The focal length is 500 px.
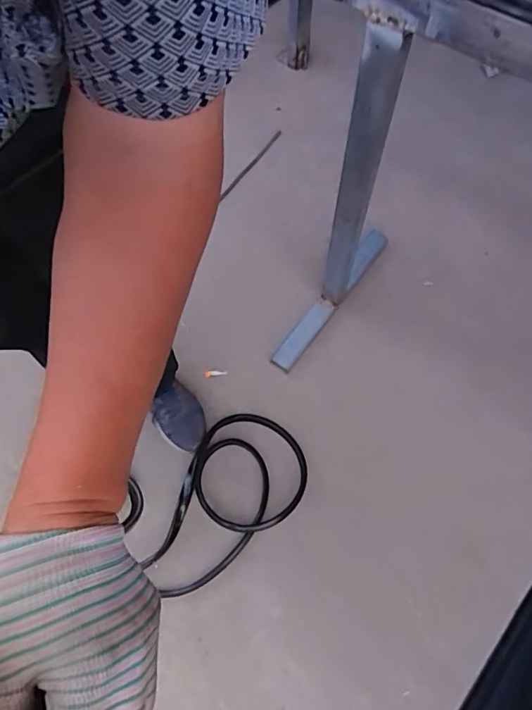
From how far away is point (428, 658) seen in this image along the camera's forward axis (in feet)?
3.314

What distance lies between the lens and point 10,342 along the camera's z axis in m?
0.904

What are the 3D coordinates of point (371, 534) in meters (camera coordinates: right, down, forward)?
(0.237, 0.402, 1.111)

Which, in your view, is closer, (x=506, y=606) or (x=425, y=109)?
(x=506, y=606)

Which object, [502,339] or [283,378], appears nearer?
[283,378]

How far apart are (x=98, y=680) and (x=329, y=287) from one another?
42.24 inches

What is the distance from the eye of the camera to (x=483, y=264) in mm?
1441

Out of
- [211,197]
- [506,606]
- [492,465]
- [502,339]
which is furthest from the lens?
[502,339]

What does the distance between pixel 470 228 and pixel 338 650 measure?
116.3 centimetres

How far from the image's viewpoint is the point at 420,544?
1.091 metres

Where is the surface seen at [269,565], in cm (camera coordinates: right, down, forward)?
(0.7, 45.6, 108.0)

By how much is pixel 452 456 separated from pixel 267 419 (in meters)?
0.445

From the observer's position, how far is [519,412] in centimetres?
134.6

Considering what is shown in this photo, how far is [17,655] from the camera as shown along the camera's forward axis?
24.1 cm

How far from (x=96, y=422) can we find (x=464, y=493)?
102.4 cm

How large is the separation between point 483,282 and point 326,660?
1055mm

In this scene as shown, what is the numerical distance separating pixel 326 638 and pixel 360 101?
1.016 m

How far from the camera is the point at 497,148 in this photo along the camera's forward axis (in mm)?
1508

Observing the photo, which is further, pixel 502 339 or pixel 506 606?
pixel 502 339

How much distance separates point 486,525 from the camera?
3.518 ft

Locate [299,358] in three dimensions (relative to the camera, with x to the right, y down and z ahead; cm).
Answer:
(8.4, 1.0, 125.2)

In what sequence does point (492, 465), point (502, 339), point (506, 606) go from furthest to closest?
point (502, 339) > point (492, 465) > point (506, 606)

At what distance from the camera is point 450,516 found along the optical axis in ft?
3.600
